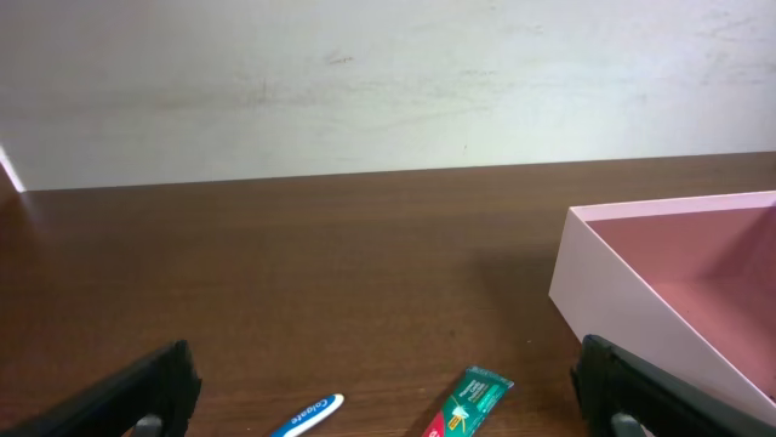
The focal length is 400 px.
Estimate how much forward motion is left before the fingertips draw even with the toothpaste tube @ column 467, row 404. 10.5 cm
Where does the toothpaste tube @ column 467, row 404 sit, left or right, with respect to the gripper? Right
Where's the blue-white toothbrush @ column 308, row 416 relative to the claw, left or right? Left
Need the vertical delta between the gripper's pointing axis and the toothpaste tube @ column 467, row 404 in gripper coordinates. Down: 14.8 cm
